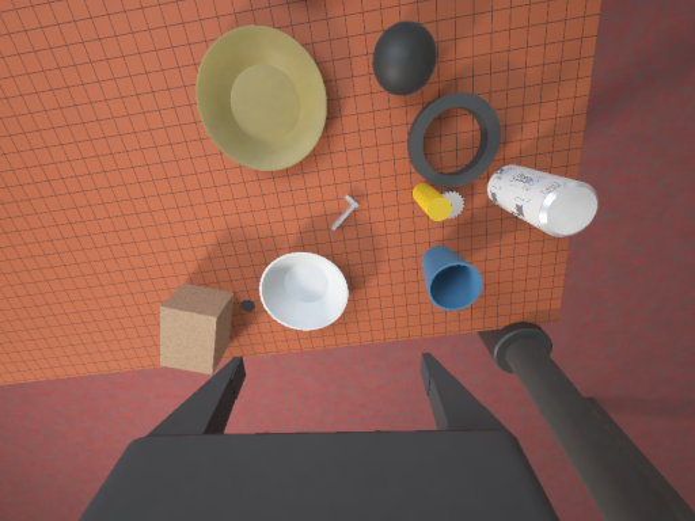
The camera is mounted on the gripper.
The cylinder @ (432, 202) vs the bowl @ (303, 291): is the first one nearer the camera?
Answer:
yes
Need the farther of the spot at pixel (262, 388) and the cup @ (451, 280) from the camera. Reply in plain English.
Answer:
That would be the spot at pixel (262, 388).
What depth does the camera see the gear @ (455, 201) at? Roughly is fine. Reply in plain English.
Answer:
42 centimeters.
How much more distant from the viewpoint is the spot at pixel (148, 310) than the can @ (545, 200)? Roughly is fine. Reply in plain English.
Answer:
That's about 21 centimeters.
